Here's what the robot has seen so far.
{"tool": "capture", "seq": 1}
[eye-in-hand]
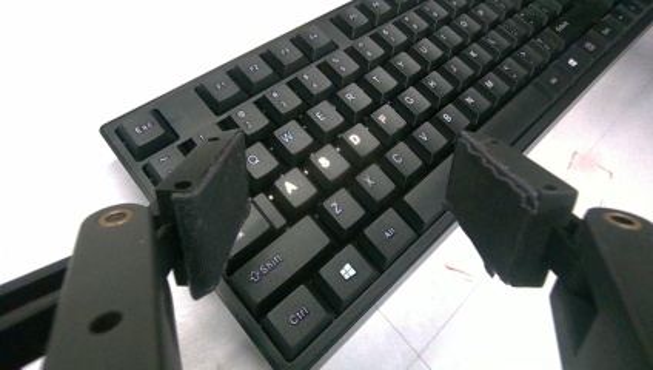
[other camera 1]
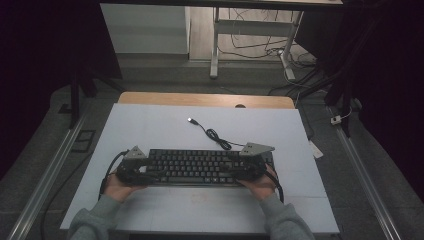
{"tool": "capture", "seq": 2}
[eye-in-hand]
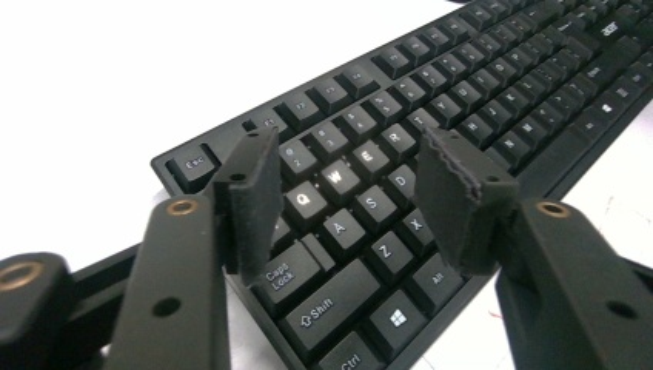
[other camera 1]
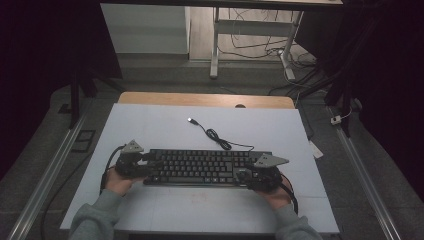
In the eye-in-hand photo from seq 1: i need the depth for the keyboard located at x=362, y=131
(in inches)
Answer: 6.0 in
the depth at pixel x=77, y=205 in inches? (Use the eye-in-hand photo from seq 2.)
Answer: 5.6 in
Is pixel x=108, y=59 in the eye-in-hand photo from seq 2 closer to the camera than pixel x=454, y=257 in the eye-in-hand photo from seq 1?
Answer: no
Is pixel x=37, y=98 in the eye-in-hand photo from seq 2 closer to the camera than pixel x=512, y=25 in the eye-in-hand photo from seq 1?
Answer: yes
